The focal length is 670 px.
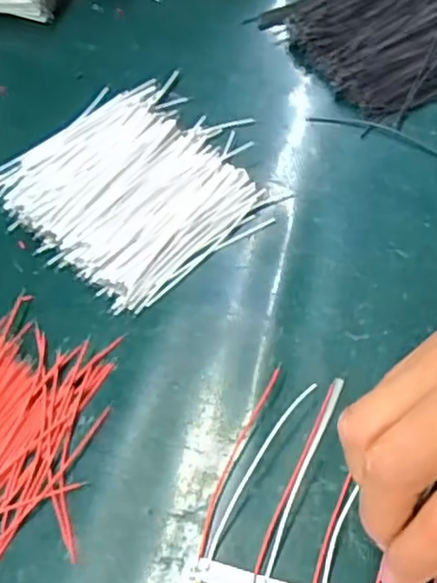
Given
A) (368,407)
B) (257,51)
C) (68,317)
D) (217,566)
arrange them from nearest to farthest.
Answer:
(368,407) < (217,566) < (68,317) < (257,51)

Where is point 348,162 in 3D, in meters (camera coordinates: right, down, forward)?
(0.067, -0.065, 0.336)

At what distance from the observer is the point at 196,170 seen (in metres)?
0.33

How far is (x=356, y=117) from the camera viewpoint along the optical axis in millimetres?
345

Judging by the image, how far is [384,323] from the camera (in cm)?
28.9

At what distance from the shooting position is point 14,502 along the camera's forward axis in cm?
26.8

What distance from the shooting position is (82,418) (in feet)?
0.94

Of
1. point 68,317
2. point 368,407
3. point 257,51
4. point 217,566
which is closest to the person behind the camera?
point 368,407

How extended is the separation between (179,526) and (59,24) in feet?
0.95

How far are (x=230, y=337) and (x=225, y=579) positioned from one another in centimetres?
10.1

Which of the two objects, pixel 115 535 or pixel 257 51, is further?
pixel 257 51

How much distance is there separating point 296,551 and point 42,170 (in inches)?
8.48

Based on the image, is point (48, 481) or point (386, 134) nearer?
point (48, 481)

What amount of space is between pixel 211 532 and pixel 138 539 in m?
0.03

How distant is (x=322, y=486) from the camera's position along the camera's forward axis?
0.26m

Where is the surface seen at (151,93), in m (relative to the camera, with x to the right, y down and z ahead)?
(-0.034, -0.104, 0.365)

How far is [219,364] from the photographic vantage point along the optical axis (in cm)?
28.9

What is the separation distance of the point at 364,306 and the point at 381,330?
1.5cm

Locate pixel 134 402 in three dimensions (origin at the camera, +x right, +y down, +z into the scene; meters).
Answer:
(-0.034, 0.047, 0.286)

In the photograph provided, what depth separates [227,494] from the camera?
263 millimetres

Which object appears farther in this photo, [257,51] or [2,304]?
[257,51]

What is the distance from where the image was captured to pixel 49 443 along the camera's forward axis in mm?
280

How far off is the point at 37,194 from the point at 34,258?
0.105ft
